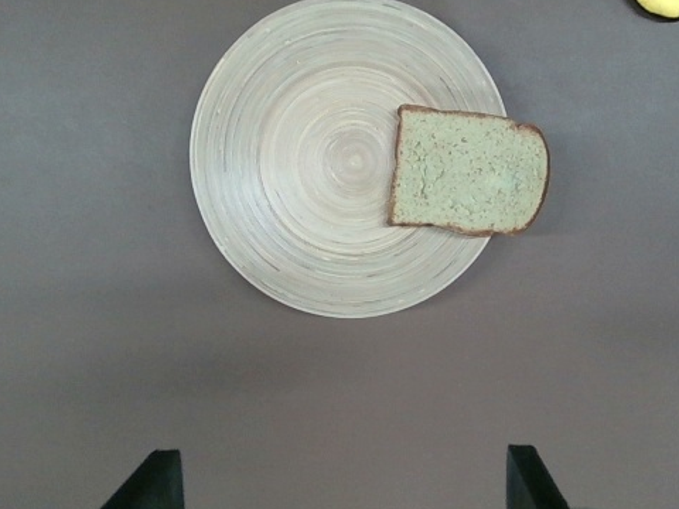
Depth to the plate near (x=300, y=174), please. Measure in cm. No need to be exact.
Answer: 55
